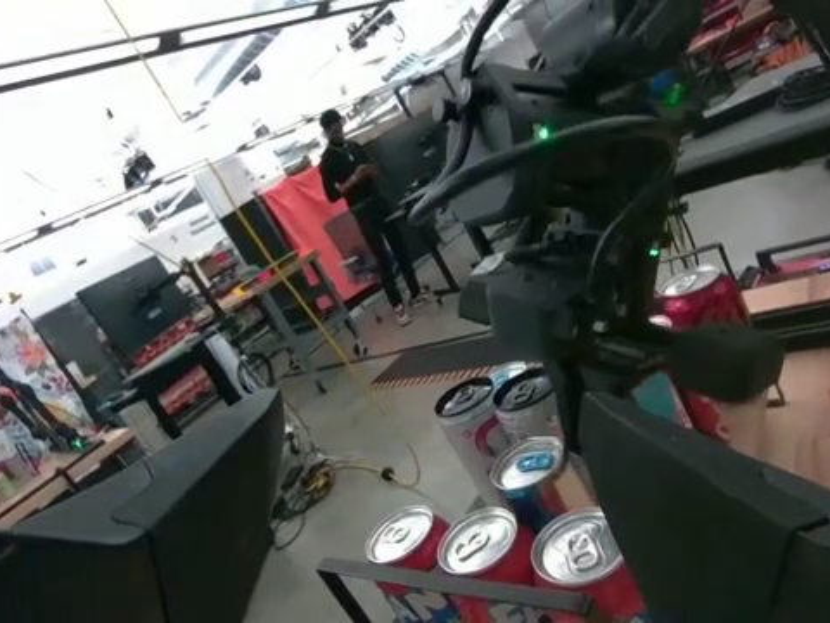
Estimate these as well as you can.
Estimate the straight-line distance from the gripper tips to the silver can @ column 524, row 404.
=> 30.6 cm
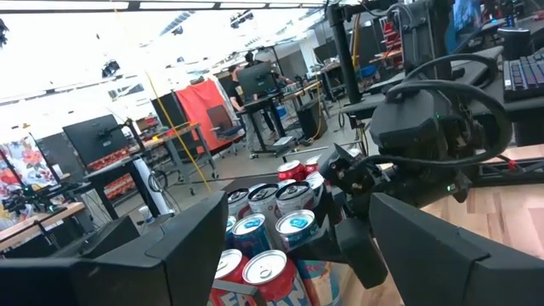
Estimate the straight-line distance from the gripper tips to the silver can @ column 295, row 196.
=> 28.4 cm
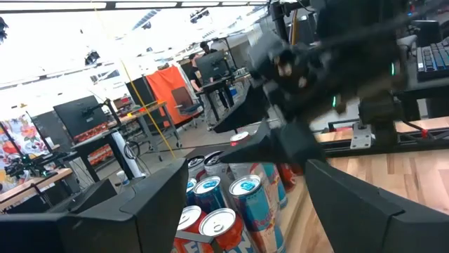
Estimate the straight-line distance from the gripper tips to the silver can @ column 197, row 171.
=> 35.2 cm
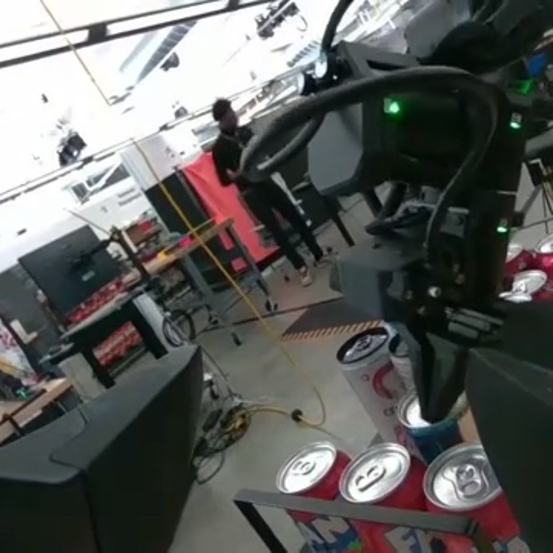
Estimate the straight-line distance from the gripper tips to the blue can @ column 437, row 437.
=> 26.8 cm
